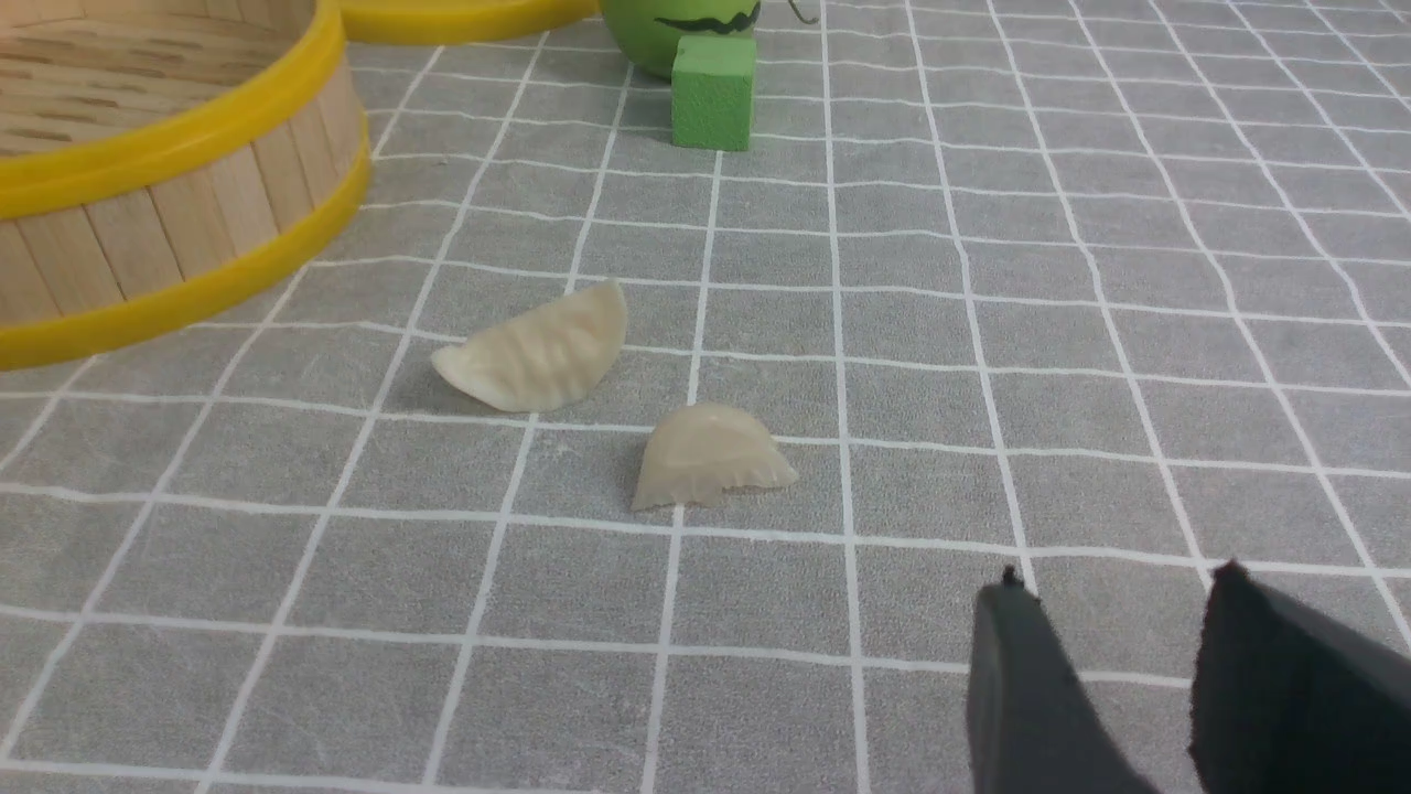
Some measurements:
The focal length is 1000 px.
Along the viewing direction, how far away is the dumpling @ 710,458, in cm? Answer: 30.2
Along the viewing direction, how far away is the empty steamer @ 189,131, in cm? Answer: 30.8
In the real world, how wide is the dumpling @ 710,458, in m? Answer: 0.041
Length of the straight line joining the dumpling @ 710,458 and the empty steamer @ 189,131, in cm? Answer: 18.9
